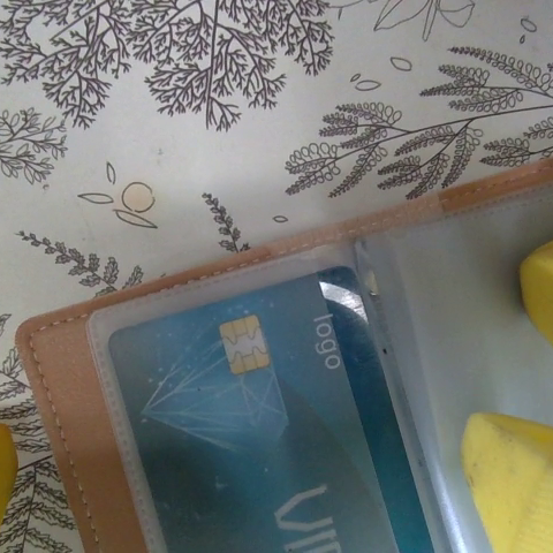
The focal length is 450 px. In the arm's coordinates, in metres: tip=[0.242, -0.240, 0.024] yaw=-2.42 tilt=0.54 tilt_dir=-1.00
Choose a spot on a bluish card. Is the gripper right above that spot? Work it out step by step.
Bluish card: pixel (256, 398)
Where the gripper would land: (236, 438)
Error right in the image ≈ 0.004 m
Error up in the image ≈ 0.008 m
Image right, in the arm's axes = (cos(yaw), sin(yaw)) = (cos(-2.42), sin(-2.42)) = (-0.751, -0.661)
Image up, in the arm's axes = (-sin(yaw), cos(yaw)) = (0.661, -0.751)
Move = error right × image right + error up × image up = 0.004 × (-0.751, -0.661) + 0.008 × (0.661, -0.751) = (0.002, -0.009) m
Goal = tip + move = (0.242, -0.240) + (0.002, -0.009) = (0.244, -0.249) m
Length of the move = √(0.002² + (-0.009)²) = 0.009 m
Lined up (within 0.02 m)? 0.009 < 0.02, so yes
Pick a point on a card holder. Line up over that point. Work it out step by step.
Card holder: pixel (413, 281)
Where the gripper would land: (236, 438)
Error right in the image ≈ 0.041 m
Error up in the image ≈ 0.033 m
Image right, in the arm's axes = (cos(yaw), sin(yaw)) = (cos(-2.42), sin(-2.42)) = (-0.751, -0.661)
Image up, in the arm's axes = (-sin(yaw), cos(yaw)) = (0.661, -0.751)
Move = error right × image right + error up × image up = 0.041 × (-0.751, -0.661) + 0.033 × (0.661, -0.751) = (-0.009, -0.052) m
Goal = tip + move = (0.242, -0.240) + (-0.009, -0.052) = (0.233, -0.292) m
Length of the move = √((-0.009)² + (-0.052)²) = 0.053 m
Already lined up (within 0.02 m)? 0.053 ≥ 0.02, so no
